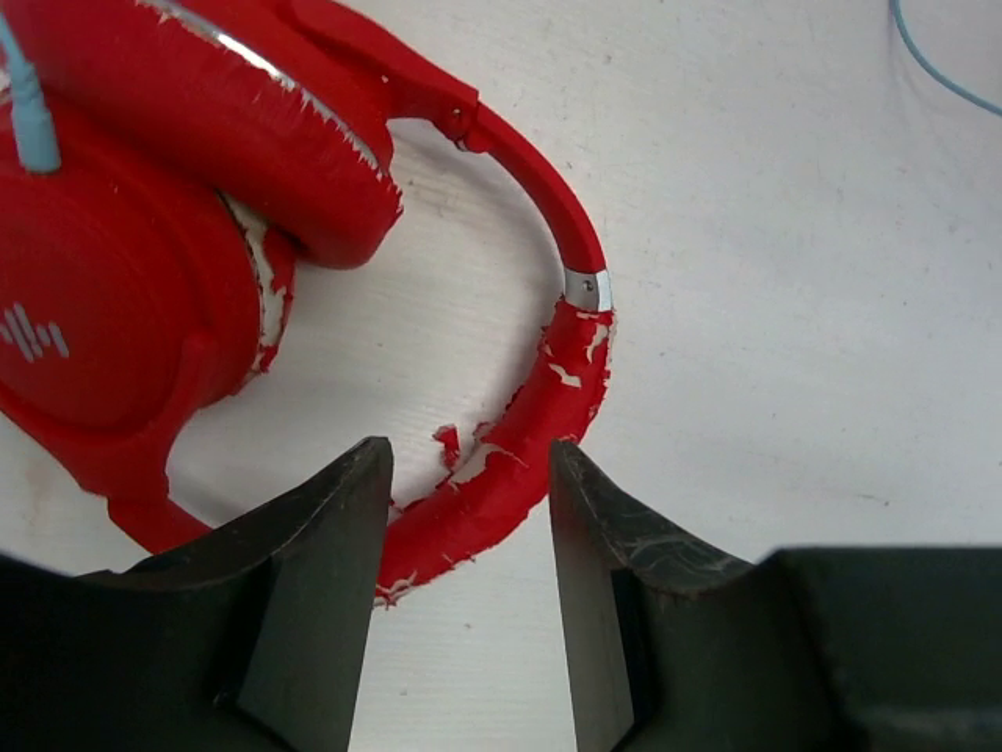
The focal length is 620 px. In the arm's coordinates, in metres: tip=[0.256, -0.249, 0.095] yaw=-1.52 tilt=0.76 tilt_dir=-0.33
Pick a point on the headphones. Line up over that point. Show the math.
Headphones: pixel (224, 137)
Where the gripper would land: (405, 389)
Offset right in the image ~ -0.049 m
Offset up in the image ~ 0.071 m
Image right, in the arm's axes = (cos(yaw), sin(yaw)) = (cos(-1.52), sin(-1.52)) = (0.051, -0.999)
Image up, in the arm's axes = (-sin(yaw), cos(yaw)) = (0.999, 0.051)
Move = offset right * image right + offset up * image up = -0.049 * (0.051, -0.999) + 0.071 * (0.999, 0.051) = (0.068, 0.053) m
Target = tip + move = (0.256, -0.249) + (0.068, 0.053) = (0.324, -0.196) m
Length of the move = sqrt(0.068**2 + 0.053**2) = 0.086 m
Already lined up (within 0.02 m)? 0.086 >= 0.02, so no
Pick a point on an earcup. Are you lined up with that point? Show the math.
Earcup: pixel (207, 82)
Where the gripper would land: (405, 389)
Offset right in the image ~ -0.052 m
Offset up in the image ~ 0.080 m
Image right, in the arm's axes = (cos(yaw), sin(yaw)) = (cos(-1.52), sin(-1.52)) = (0.051, -0.999)
Image up, in the arm's axes = (-sin(yaw), cos(yaw)) = (0.999, 0.051)
Move = offset right * image right + offset up * image up = -0.052 * (0.051, -0.999) + 0.080 * (0.999, 0.051) = (0.077, 0.056) m
Target = tip + move = (0.256, -0.249) + (0.077, 0.056) = (0.333, -0.193) m
Length of the move = sqrt(0.077**2 + 0.056**2) = 0.095 m
Lined up (within 0.02 m)? 0.095 >= 0.02, so no
